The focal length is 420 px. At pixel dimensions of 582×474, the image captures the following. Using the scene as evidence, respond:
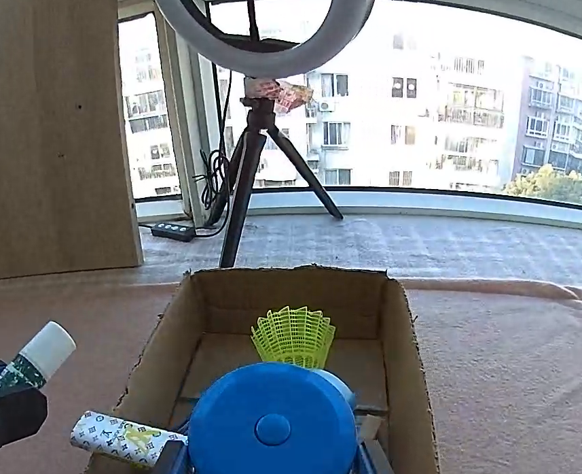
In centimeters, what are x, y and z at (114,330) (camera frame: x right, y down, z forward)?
(-17.1, 8.5, 37.2)

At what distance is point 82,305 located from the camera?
0.416 metres

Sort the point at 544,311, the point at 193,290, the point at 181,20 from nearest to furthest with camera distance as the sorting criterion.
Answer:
the point at 193,290, the point at 544,311, the point at 181,20

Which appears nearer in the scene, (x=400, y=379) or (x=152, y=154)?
(x=400, y=379)

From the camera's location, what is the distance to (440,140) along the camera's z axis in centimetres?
58.3

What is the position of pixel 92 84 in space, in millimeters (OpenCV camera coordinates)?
(-222, -190, 429)

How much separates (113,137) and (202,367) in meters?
0.292

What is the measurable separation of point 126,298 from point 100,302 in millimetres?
33

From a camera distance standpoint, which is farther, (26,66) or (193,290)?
(26,66)

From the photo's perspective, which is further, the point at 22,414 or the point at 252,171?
the point at 252,171

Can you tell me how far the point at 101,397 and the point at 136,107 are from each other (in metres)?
0.431

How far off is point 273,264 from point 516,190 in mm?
416

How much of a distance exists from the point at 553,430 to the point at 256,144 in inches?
15.64

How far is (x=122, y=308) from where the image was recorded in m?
0.405

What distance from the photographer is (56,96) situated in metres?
0.432

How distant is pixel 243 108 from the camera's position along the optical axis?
21.43 inches

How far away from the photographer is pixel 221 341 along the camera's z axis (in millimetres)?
340

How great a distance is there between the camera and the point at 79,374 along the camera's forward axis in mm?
317

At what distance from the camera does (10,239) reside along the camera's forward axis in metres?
0.483

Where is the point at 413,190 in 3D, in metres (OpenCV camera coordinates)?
(0.184, -0.076, 0.617)

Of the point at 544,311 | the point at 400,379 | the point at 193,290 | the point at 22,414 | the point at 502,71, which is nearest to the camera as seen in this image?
the point at 22,414

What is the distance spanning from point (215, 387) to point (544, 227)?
61.5 centimetres

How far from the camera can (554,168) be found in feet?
1.897
